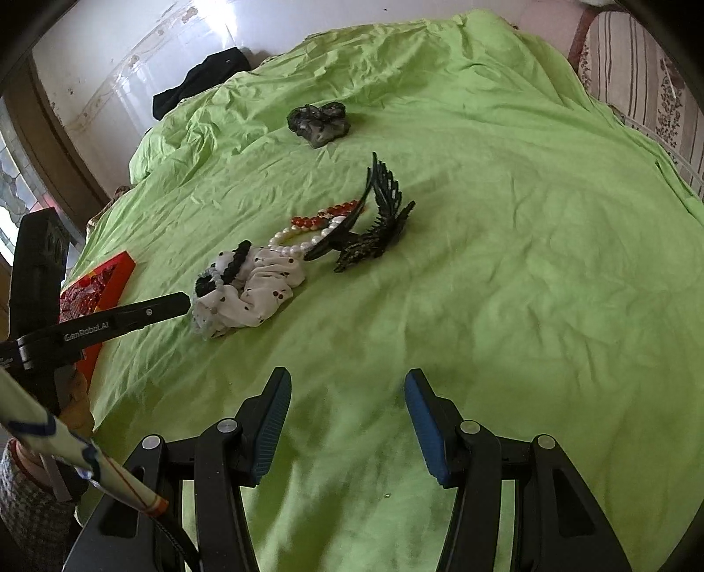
1. Depth-wise, the sheet at column 513, row 293 or the clip at column 384, row 232: which comes first?
the sheet
2. From this vantage point, how far off is point column 313, row 505, in mm?
100 mm
3. So which is further, point column 527, row 313 or point column 415, row 283?
point column 415, row 283
4. Determine whether point column 150, row 306 is located at a distance greater than 340 mm from the camera.
no
5. Depth of point column 358, row 349 from the viewer, in mm?
151 mm
6. What distance separates the sheet at column 513, row 293 from the clip at column 384, row 232, in mm?
99 mm
7. I'd like the distance from the camera to point column 441, row 324. [mm]
145 mm
